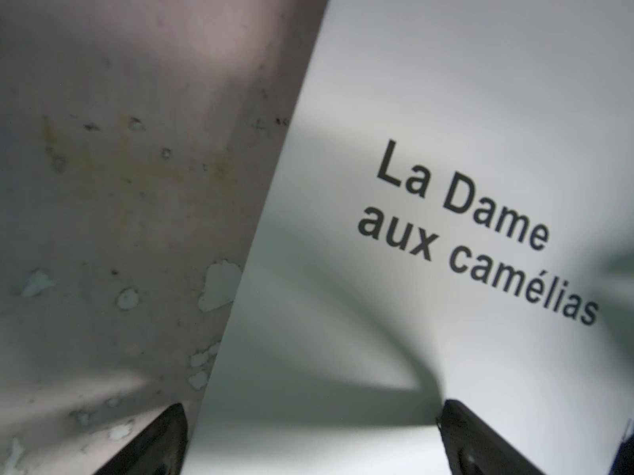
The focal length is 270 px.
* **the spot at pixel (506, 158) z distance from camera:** 8 cm
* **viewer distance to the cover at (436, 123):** 8 cm
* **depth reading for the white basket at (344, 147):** not in view
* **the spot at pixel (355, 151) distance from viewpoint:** 8 cm
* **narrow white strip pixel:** can't see any narrow white strip
